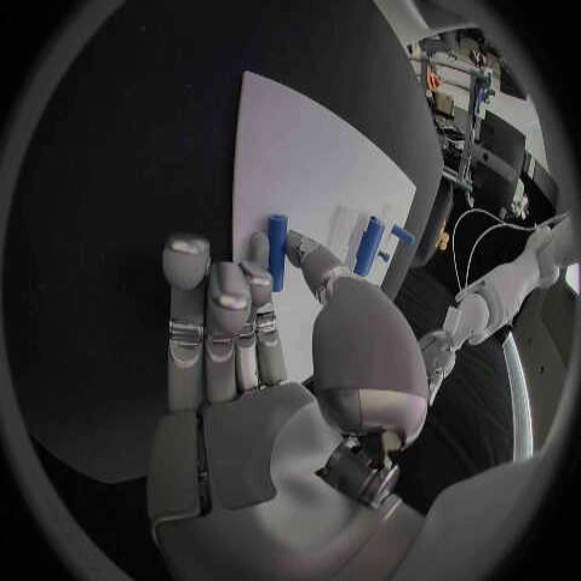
> distance from camera to point (x=318, y=189) (centimeters)?
13.2 centimetres.
> Estimate the camera's range to point (x=367, y=182). Report lengths in centimeters.
16.2 centimetres.
> Report the depth value at point (x=367, y=241). Report lengths in centimeters.
17.8 centimetres.
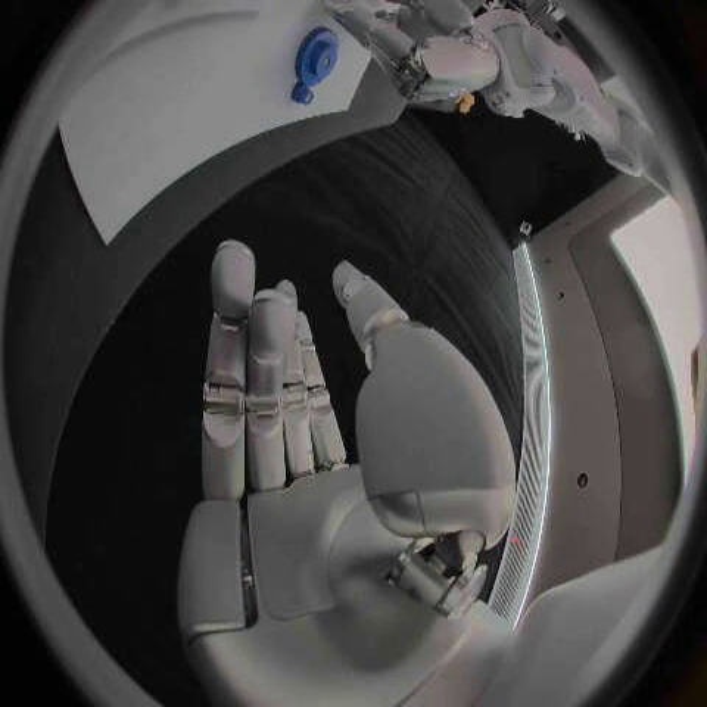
> distance from camera to point (x=411, y=148) (centimeters)?
139.5 centimetres.
> Estimate the camera's range to point (x=449, y=286). Report lengths in centimeters.
107.0 centimetres.
> Report the depth value at point (x=489, y=295). Report lengths in centimeters.
134.8 centimetres.
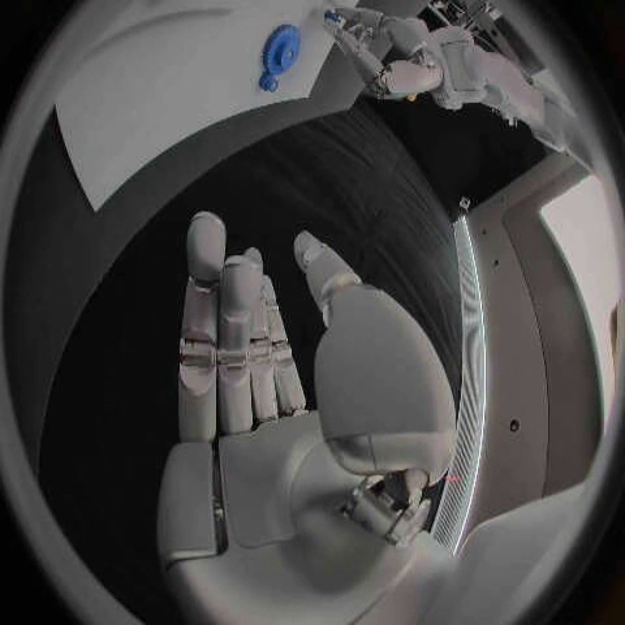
> distance from camera to point (x=458, y=311) (centimeters)?
146.5 centimetres.
> Estimate the camera's range to point (x=353, y=181). Report lengths in centimeters.
104.1 centimetres.
> Report the depth value at point (x=384, y=224). Report lengths in centimeters.
108.4 centimetres.
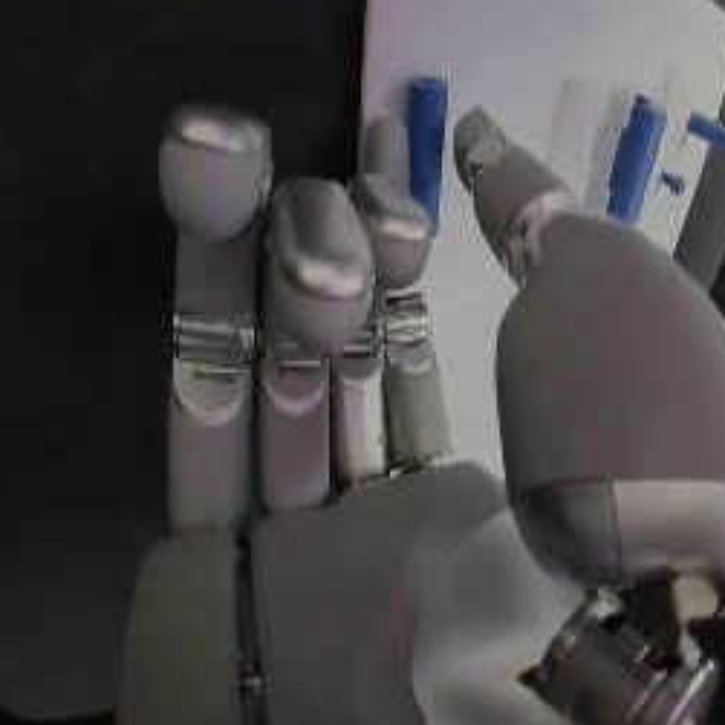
> distance from camera to point (x=660, y=122) (centimeters)?
14.5 centimetres.
> Estimate the camera's range to point (x=466, y=426). Report lengths in centimeters.
27.2 centimetres.
> Report the depth value at point (x=376, y=90). Report lengths in centimeters.
12.1 centimetres.
